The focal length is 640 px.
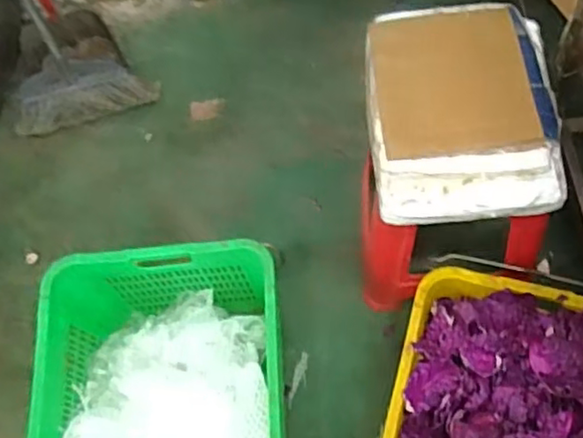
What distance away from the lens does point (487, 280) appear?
108.9 cm

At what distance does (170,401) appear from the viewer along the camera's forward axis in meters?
1.14

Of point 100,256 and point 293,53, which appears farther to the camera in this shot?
point 293,53

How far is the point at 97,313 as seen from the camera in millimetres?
1333

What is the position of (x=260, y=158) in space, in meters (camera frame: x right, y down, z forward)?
(-0.066, -0.142, 1.610)

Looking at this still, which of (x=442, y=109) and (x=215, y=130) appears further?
(x=215, y=130)

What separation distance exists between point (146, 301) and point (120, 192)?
1.208 feet

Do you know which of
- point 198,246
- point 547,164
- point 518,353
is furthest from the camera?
point 198,246

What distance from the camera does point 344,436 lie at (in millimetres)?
1305

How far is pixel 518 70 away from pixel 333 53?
74.7 cm

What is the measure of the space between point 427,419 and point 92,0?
1.39 metres

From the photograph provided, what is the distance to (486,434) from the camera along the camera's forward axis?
2.972ft

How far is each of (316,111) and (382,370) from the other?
644mm

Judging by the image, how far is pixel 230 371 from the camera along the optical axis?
1.16 metres

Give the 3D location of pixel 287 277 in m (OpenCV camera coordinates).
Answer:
(-0.003, 0.129, 1.385)

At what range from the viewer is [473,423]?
932 mm

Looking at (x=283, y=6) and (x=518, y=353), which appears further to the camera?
(x=283, y=6)

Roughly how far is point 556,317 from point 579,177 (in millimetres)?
343

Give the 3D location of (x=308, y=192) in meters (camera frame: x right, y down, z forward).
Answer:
(0.049, -0.061, 1.550)

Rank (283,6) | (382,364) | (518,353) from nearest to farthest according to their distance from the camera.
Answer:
(518,353), (382,364), (283,6)

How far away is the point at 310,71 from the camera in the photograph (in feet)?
5.38

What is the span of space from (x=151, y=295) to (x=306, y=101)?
601 millimetres

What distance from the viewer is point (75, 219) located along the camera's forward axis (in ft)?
5.27
